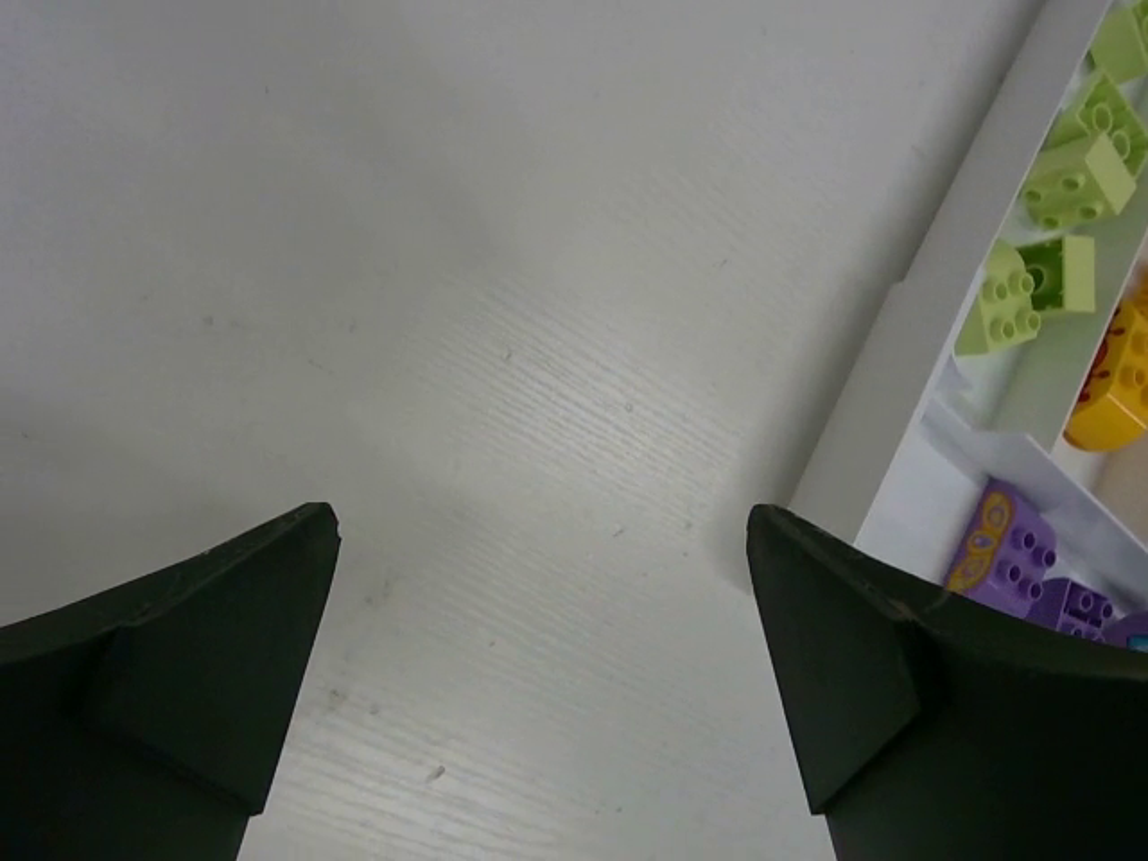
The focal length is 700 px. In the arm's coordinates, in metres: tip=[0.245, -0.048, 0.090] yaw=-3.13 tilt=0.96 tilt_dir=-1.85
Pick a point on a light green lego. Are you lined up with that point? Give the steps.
Light green lego: pixel (1078, 183)
Spot straight below the gripper: (461, 494)
Gap right in the image ~ 0.260 m
Gap up in the image ~ 0.127 m
Image right, in the arm's axes = (cos(yaw), sin(yaw)) = (cos(-3.13), sin(-3.13)) = (-1.000, -0.012)
Image up, in the arm's axes = (-sin(yaw), cos(yaw)) = (0.012, -1.000)
Move = gap right * image right + gap up * image up = 0.260 * (-1.000, -0.012) + 0.127 * (0.012, -1.000) = (-0.258, -0.130) m
New position = tip + move = (0.245, -0.048) + (-0.258, -0.130) = (-0.013, -0.178) m
Length of the move = sqrt((-0.258)**2 + (-0.130)**2) = 0.289 m
Lined up (within 0.02 m)? 0.289 >= 0.02, so no
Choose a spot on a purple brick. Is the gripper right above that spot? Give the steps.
Purple brick: pixel (1007, 555)
Spot straight below the gripper: (461, 494)
Gap right in the image ~ 0.230 m
Gap up in the image ~ -0.032 m
Image right, in the arm's axes = (cos(yaw), sin(yaw)) = (cos(-3.13), sin(-3.13)) = (-1.000, -0.012)
Image up, in the arm's axes = (-sin(yaw), cos(yaw)) = (0.012, -1.000)
Move = gap right * image right + gap up * image up = 0.230 * (-1.000, -0.012) + (-0.032) * (0.012, -1.000) = (-0.230, 0.029) m
New position = tip + move = (0.245, -0.048) + (-0.230, 0.029) = (0.015, -0.019) m
Length of the move = sqrt((-0.230)**2 + 0.029**2) = 0.232 m
Lined up (within 0.02 m)? 0.232 >= 0.02, so no
